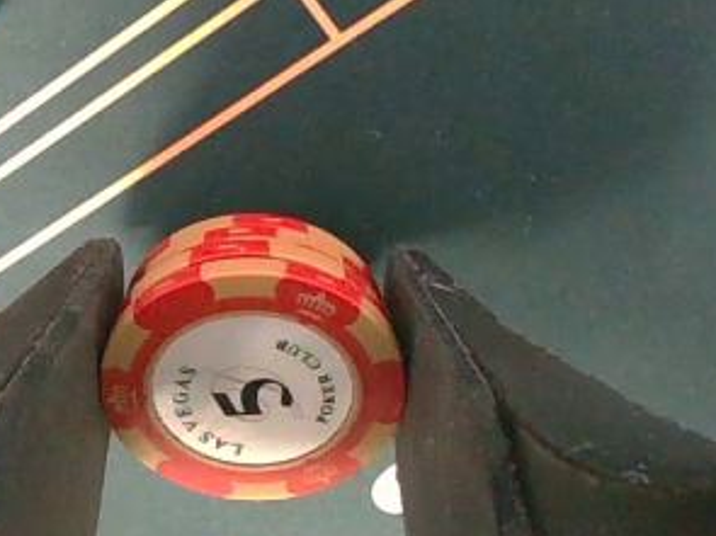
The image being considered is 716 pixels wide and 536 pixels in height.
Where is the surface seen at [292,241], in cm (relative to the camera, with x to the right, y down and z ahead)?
(-0.9, -0.4, 13.1)

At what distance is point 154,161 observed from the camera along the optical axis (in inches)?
5.83

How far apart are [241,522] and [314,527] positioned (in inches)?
0.57

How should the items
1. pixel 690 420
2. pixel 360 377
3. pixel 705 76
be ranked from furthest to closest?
pixel 690 420 > pixel 705 76 > pixel 360 377

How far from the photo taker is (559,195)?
157 mm

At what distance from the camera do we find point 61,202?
0.151 m

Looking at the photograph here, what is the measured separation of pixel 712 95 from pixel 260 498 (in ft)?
0.296

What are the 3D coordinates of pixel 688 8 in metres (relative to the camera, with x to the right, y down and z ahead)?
(0.048, -0.038, 0.141)

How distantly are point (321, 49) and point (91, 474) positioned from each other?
0.067 meters

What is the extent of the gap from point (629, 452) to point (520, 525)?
0.010 m

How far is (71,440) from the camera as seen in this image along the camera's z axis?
0.359 ft

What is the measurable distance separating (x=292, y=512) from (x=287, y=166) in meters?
0.077

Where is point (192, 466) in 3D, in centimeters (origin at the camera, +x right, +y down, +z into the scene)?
(-2.3, 2.7, 13.3)

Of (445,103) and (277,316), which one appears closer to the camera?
(277,316)

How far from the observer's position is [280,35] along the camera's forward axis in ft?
0.453

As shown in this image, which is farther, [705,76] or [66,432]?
[705,76]

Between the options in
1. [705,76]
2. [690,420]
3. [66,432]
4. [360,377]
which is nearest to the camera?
[66,432]

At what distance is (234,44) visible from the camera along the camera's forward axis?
13.8 cm

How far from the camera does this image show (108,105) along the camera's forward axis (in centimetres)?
14.2

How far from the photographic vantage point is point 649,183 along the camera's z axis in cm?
15.7

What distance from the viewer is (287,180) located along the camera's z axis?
15.1cm

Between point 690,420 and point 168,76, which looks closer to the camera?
point 168,76

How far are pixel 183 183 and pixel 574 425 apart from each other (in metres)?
0.085
